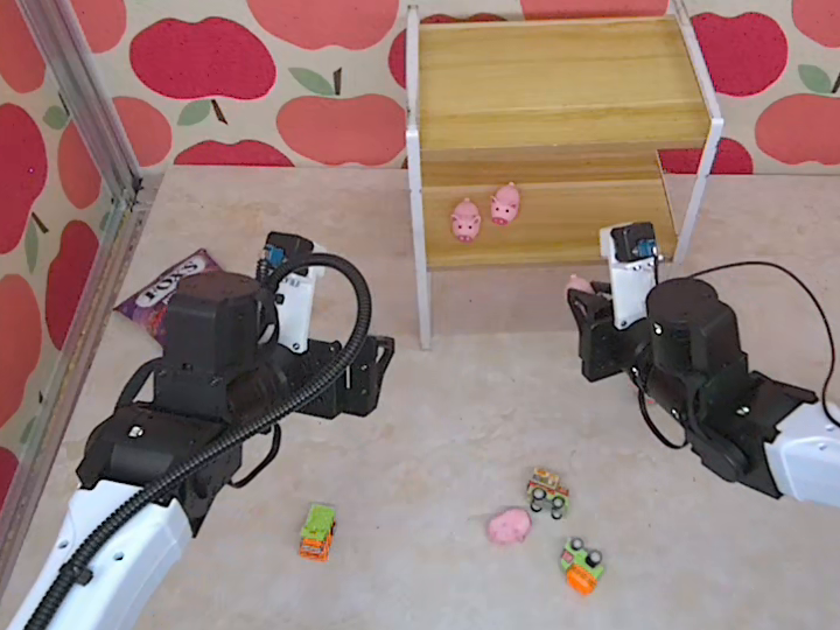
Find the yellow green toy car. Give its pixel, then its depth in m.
(546, 491), 0.903 m
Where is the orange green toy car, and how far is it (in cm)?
(316, 537), 87.5 cm
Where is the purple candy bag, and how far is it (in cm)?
(148, 305), 106.2 cm
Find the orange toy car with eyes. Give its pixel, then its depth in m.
(582, 566), 0.859 m
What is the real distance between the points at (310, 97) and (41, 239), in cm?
38.3
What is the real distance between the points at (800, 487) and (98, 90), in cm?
99.4
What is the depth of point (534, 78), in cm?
86.4
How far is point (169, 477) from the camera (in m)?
0.515
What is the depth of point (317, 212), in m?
1.208
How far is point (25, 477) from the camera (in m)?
1.001
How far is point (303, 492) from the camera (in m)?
0.934
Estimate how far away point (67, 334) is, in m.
1.126
